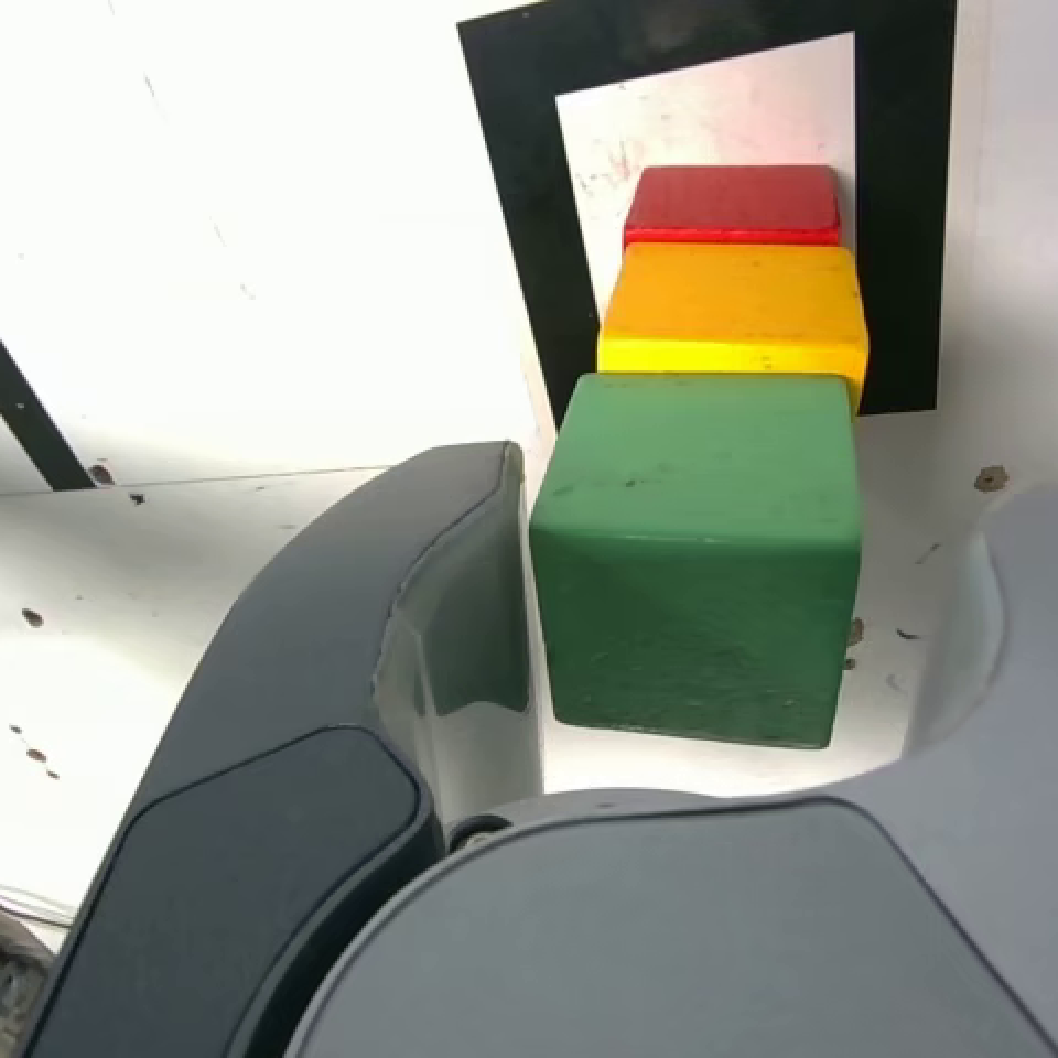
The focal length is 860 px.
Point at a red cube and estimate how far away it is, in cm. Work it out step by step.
Location: (684, 203)
Opposite edges: (633, 206), (836, 204)
Apparent size = sqrt((836 - 633)^2 + (206 - 204)^2) = 203 px
Actual size: about 3.9 cm
Distance from the camera = focal length * actual size / apparent size = 860 * 3.9 / 203 = 16.5 cm
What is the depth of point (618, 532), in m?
0.104
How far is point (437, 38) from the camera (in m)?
0.186
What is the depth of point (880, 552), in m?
0.243
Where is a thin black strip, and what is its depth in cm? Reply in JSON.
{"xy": [38, 424], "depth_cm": 28.7}
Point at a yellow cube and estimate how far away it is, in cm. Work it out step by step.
Location: (693, 309)
Opposite edges: (613, 293), (866, 331)
Apparent size = sqrt((866 - 613)^2 + (331 - 293)^2) = 256 px
Actual size: about 4.1 cm
Distance from the camera = focal length * actual size / apparent size = 860 * 4.1 / 256 = 13.8 cm
